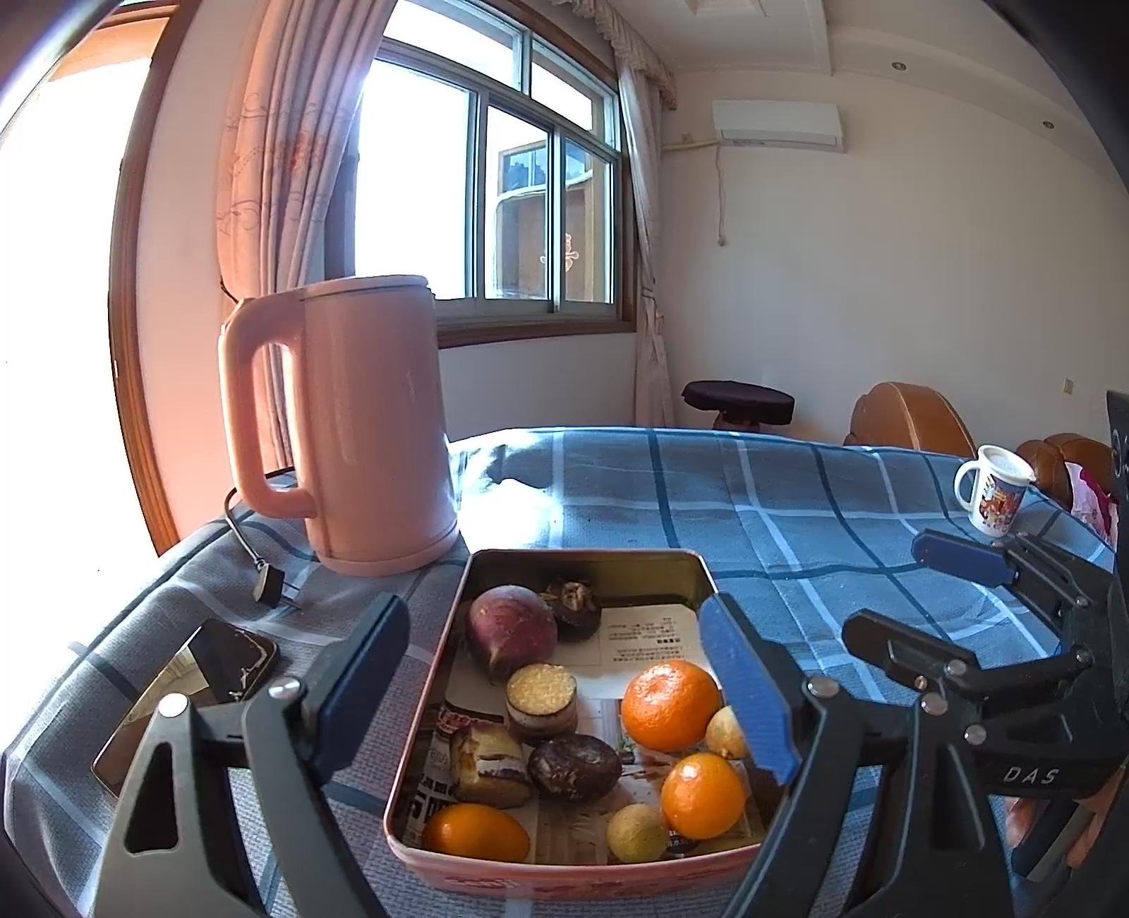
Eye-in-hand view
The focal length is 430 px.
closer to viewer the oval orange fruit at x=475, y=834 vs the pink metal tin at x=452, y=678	oval orange fruit
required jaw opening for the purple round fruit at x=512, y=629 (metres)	0.05
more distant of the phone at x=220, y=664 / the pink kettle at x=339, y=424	pink kettle
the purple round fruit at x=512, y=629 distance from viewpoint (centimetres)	21
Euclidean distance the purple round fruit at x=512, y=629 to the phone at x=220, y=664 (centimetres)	19
